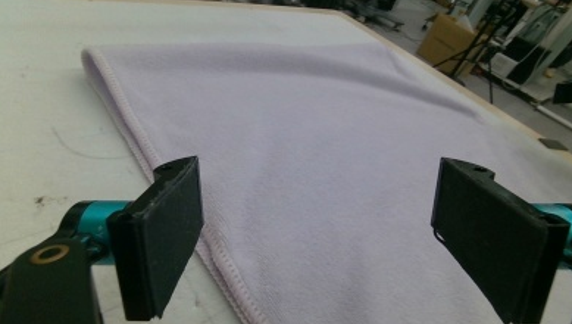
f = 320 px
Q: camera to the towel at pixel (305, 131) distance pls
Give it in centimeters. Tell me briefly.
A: The estimated depth of the towel at pixel (305, 131) from the camera is 26.1 centimeters.
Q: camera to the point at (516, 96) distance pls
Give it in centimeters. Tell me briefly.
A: The estimated depth of the point at (516, 96) from the camera is 283.7 centimeters.
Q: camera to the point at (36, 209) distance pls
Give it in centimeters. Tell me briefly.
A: The estimated depth of the point at (36, 209) from the camera is 14.6 centimeters.
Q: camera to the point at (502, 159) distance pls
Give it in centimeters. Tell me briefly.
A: The estimated depth of the point at (502, 159) from the camera is 33.6 centimeters.
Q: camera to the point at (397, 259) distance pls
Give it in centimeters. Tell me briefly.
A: The estimated depth of the point at (397, 259) from the camera is 19.0 centimeters.
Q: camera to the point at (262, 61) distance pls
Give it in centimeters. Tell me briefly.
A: The estimated depth of the point at (262, 61) from the camera is 33.2 centimeters.
